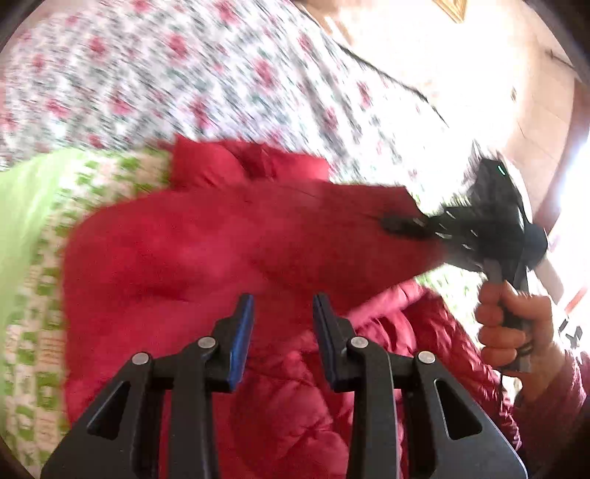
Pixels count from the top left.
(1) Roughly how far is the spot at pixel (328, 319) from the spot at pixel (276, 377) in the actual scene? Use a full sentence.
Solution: The direct distance between the spot at pixel (328, 319) and the spot at pixel (276, 377) works out to 13.2 cm.
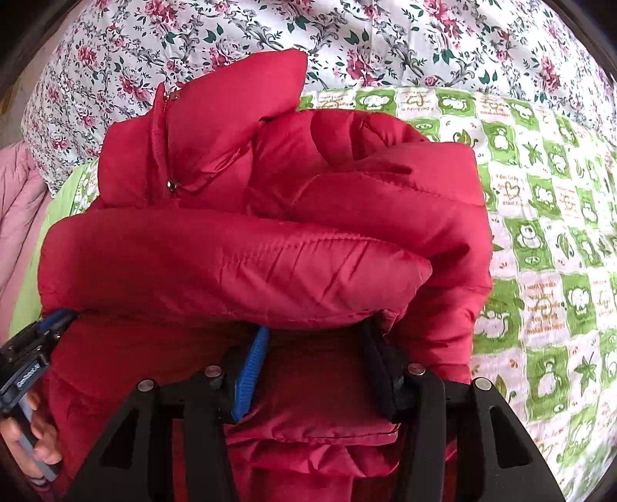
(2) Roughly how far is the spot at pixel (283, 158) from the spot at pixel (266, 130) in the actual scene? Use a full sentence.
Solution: The direct distance between the spot at pixel (283, 158) and the spot at pixel (266, 130) works out to 3.0 cm.
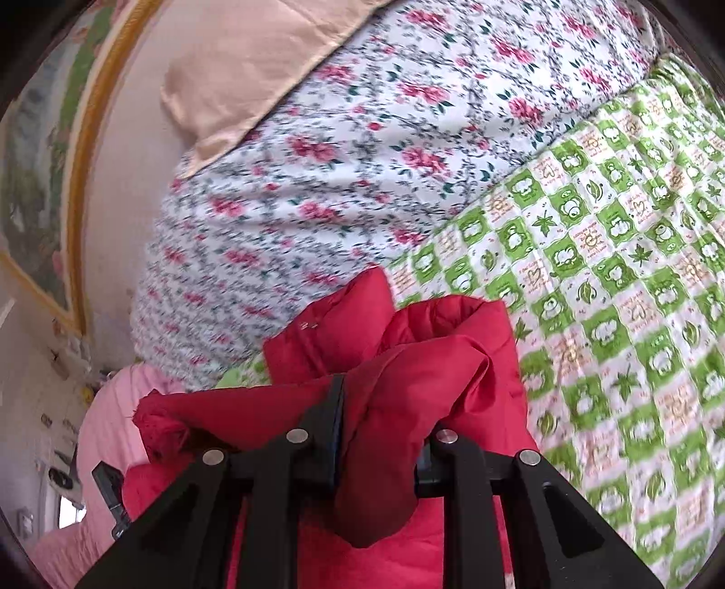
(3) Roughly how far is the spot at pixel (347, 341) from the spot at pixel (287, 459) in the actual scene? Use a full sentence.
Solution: The direct distance between the spot at pixel (347, 341) and the spot at pixel (287, 459) works out to 27.1 cm.
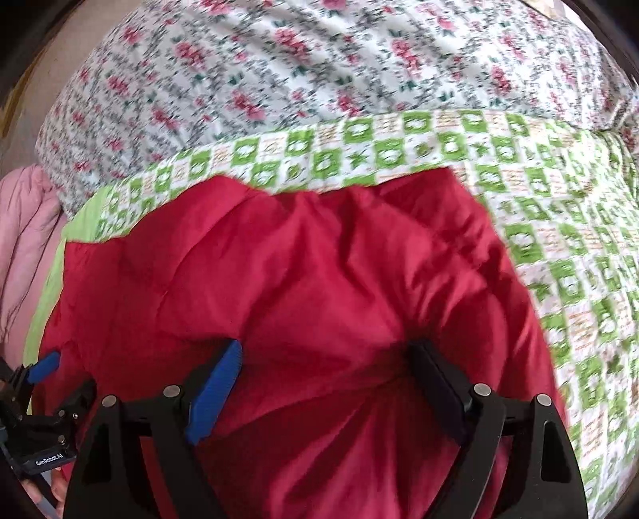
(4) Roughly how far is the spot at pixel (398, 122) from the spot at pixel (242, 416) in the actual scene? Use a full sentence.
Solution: The direct distance between the spot at pixel (398, 122) and the spot at pixel (242, 416) works out to 34.1 cm.
